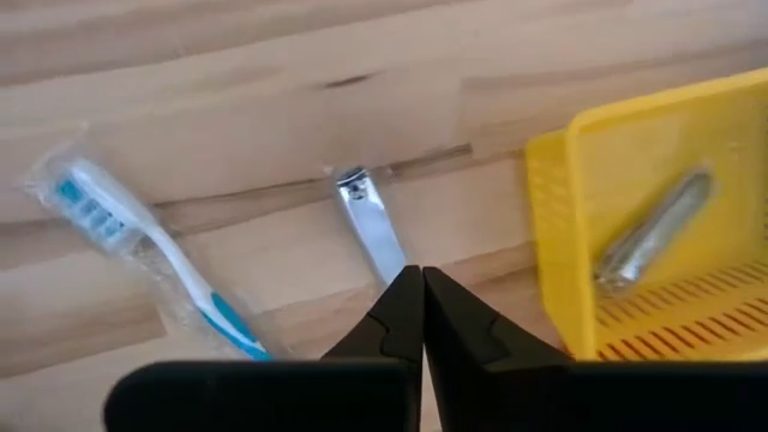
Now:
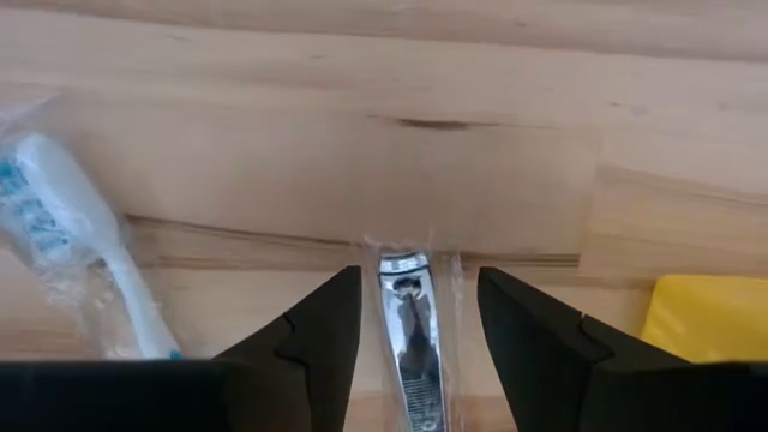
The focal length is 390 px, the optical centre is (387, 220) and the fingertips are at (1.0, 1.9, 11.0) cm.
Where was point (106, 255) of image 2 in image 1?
[149, 230]
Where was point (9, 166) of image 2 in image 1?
[70, 182]
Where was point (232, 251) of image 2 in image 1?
[233, 209]
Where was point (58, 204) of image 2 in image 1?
[110, 200]
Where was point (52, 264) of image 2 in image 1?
[114, 245]
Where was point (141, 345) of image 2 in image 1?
[190, 291]
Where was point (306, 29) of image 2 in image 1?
[243, 43]
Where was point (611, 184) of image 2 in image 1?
[474, 90]
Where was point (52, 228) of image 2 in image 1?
[110, 218]
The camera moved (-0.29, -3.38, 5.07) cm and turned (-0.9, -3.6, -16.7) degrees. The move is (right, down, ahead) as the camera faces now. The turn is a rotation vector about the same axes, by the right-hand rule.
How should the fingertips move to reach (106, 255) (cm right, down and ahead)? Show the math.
Same point in image 1: (149, 230)
Lens distortion: small
Corrected for the turn = (149, 230) rotated by (0.9, 3.6, 16.7) degrees = (189, 161)
Disparity in y = 161 - 255 = -94 px
Pixels from centre = 161 - 220 = -59 px
Depth = (focal length * move down - pixels from centre * move ahead) / disparity = (390 * (-3.38) - (-59) * 5.07) / (-94) = (-1318.2 - (-299.13)) / (-94) = -1019.07 / (-94) = 10.8 cm
Right of the camera = (x - centre x) * depth / focal length = (106 - 387) * 10.8 / 390 = -7.8 cm
Down from the camera = (y - centre y) * depth / focal length = (255 - 220) * 10.8 / 390 = 1.0 cm
Offset = (right, down, depth) - fingertips = (-7.8, 1.0, 10.8) - (1.0, 1.9, 11.0) = (-8.8, -0.9, -0.2) cm
Between the fingers? no
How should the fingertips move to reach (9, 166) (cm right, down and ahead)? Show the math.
Same point in image 1: (70, 182)
Lens distortion: small
Corrected for the turn = (70, 182) rotated by (0.9, 3.6, 16.7) degrees = (131, 95)
Disparity in x = 131 - 9 = 122 px
Pixels from centre = 131 - 387 = -256 px
Depth = (focal length * move right - pixels from centre * move ahead) / disparity = (390 * (-0.29) - (-256) * 5.07) / 122 = (-113.1 - (-1297.92)) / 122 = 1184.82 / 122 = 9.7 cm
Right of the camera ~ -9.6 cm
Down from the camera ~ -1.4 cm
Offset = (right, down, depth) - fingertips = (-9.6, -1.4, 9.7) - (1.0, 1.9, 11.0) = (-10.6, -3.3, -1.3) cm
Between the fingers? no
